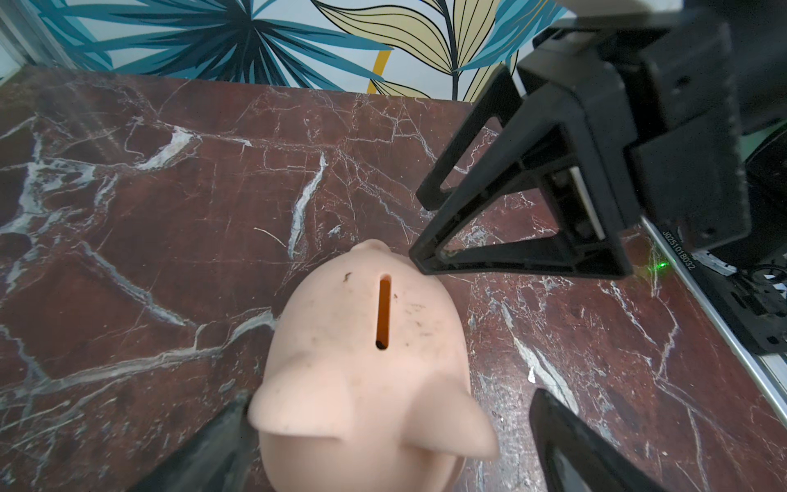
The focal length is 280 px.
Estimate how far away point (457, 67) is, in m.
0.434
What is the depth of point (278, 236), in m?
0.243
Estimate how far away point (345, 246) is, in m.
0.246
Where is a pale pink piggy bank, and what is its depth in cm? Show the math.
Pixel: (373, 392)
Endpoints: (249, 415), (465, 347)
Apparent span = √((465 - 249)² + (415 - 347)²) = 226 px
Physical span ≈ 8.1 cm
Depth = focal length · physical span / apparent span = 280 · 8.1 / 226 = 10.0 cm
